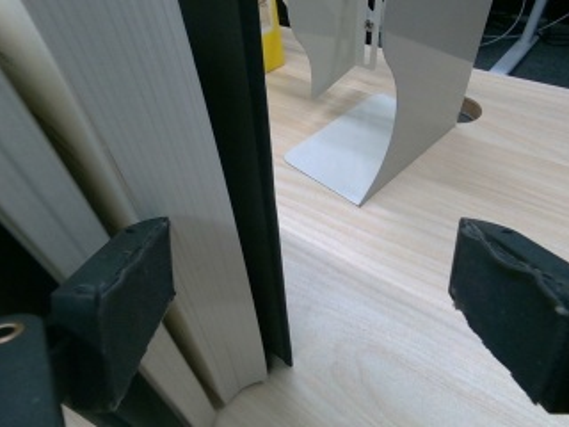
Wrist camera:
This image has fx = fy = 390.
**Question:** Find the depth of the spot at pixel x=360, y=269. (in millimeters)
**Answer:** 246 millimeters

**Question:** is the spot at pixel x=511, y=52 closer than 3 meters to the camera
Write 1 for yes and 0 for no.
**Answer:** 1

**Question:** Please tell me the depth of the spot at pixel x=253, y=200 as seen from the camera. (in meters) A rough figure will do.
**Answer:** 0.11 meters

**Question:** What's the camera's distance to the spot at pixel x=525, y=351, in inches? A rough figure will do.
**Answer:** 3 inches

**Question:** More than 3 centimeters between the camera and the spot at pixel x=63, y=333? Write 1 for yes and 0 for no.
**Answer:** 1

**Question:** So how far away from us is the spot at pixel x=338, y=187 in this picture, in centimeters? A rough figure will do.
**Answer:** 30 centimeters

